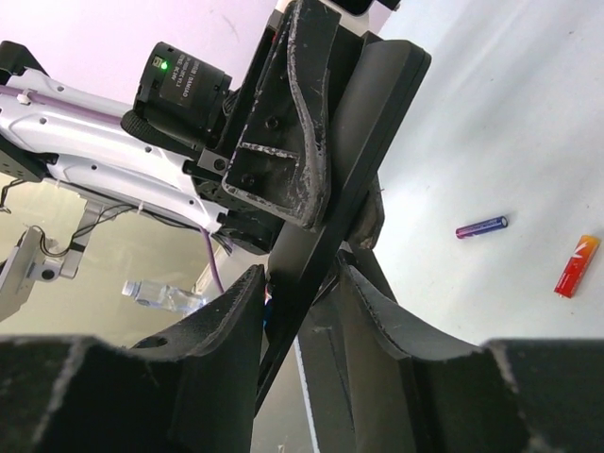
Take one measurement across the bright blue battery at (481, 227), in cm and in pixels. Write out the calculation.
Physical size ~ 4.4 cm
Endpoints: (456, 235), (507, 221)
Apparent size = sqrt((507 - 456)**2 + (235 - 221)**2) = 53 px
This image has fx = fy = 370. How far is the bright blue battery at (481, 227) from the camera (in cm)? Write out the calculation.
Distance = focal length * physical size / apparent size = 370 * 4.4 / 53 = 30.7 cm
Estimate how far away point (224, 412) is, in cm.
7.4
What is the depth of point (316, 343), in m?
0.455
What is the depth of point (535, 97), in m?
0.322
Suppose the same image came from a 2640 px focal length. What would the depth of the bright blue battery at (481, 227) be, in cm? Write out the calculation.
Distance = focal length * physical size / apparent size = 2640 * 4.4 / 53 = 219.2 cm
